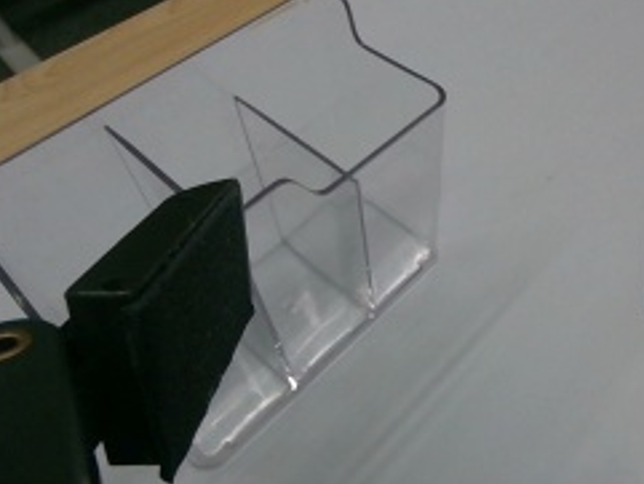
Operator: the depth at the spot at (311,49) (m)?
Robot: 0.205 m
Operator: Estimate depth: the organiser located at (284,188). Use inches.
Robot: 5.8 in
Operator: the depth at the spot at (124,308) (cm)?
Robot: 7.3 cm
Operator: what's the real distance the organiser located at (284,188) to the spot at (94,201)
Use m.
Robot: 0.076 m
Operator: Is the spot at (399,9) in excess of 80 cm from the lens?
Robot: Nope
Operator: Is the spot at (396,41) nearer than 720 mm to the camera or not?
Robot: Yep
